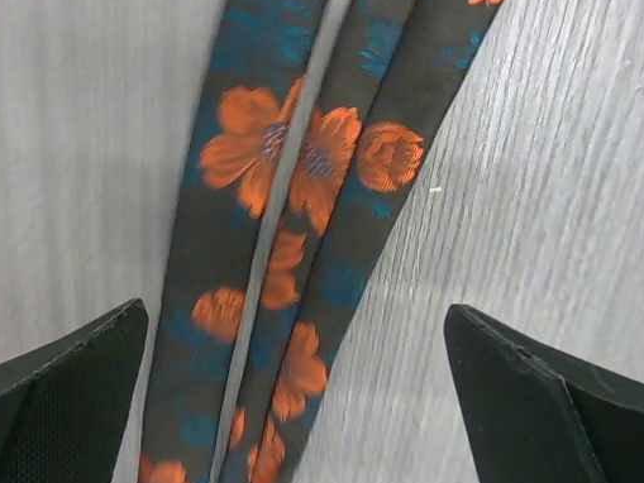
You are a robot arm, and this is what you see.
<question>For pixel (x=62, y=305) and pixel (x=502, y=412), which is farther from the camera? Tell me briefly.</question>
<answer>Depth comparison of pixel (x=62, y=305) and pixel (x=502, y=412): the farther is pixel (x=62, y=305).</answer>
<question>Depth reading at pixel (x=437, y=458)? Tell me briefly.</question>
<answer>Relative to the camera, pixel (x=437, y=458) sits at a depth of 21.0 cm.</answer>
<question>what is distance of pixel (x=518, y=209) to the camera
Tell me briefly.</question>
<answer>Seen from the camera, pixel (x=518, y=209) lies at a depth of 17.4 cm.</answer>
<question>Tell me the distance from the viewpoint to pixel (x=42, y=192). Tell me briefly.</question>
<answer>The range from the camera to pixel (x=42, y=192) is 18.9 cm.</answer>
